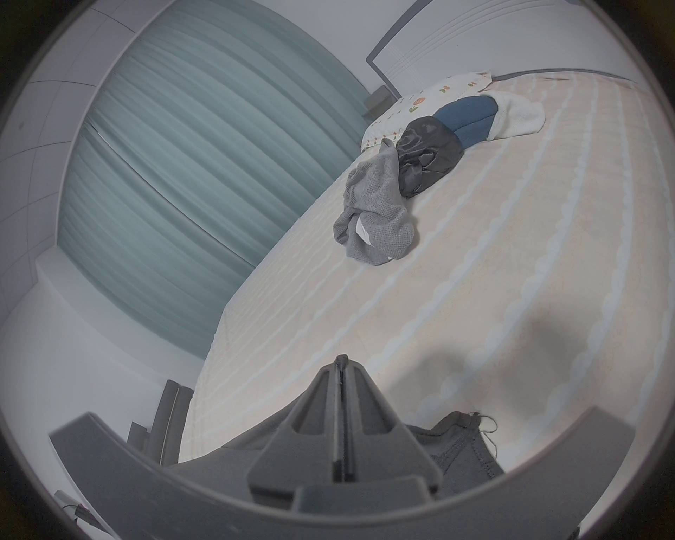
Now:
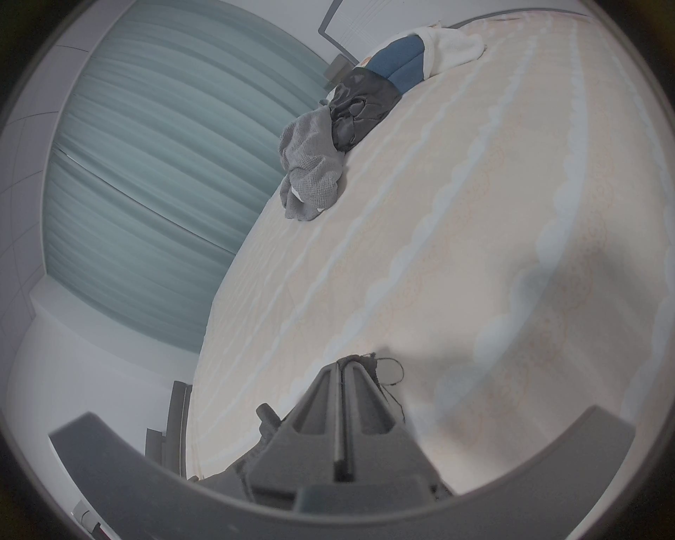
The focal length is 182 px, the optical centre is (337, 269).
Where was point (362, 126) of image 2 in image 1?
[429, 177]
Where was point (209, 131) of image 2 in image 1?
[246, 141]
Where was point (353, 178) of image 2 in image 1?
[427, 234]
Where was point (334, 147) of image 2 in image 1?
[400, 193]
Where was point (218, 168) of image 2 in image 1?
[251, 179]
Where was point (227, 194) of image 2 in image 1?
[256, 206]
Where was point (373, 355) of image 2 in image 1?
[473, 411]
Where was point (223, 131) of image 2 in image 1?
[260, 143]
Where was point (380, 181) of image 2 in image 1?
[464, 249]
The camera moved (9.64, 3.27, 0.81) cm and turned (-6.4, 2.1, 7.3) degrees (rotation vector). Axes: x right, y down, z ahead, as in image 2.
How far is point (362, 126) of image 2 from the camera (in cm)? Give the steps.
In image 1: (429, 177)
Lens distortion: too large to triangulate
Depth by eye ≈ 28.8 cm
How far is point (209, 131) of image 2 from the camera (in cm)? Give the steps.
In image 1: (246, 141)
Lens distortion: too large to triangulate
Depth by eye ≈ 90.7 cm
